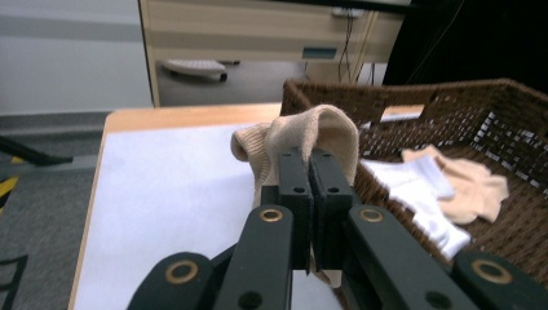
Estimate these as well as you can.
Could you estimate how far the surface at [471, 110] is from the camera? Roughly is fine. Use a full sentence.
From the look of it, the surface at [471, 110] is 436 mm from the camera.
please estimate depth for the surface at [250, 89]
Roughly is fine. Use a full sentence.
The depth of the surface at [250, 89] is 1950 mm.
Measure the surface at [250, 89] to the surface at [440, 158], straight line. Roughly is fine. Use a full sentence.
A straight line from the surface at [250, 89] to the surface at [440, 158] would be 1681 mm long.
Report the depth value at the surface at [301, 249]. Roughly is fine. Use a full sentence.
Looking through the camera, the surface at [301, 249] is about 82 mm away.
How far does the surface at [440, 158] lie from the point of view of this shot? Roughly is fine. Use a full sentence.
The camera depth at the surface at [440, 158] is 381 mm.
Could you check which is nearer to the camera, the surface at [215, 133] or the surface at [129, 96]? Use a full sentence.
Out of the surface at [215, 133] and the surface at [129, 96], closest to the camera is the surface at [215, 133].
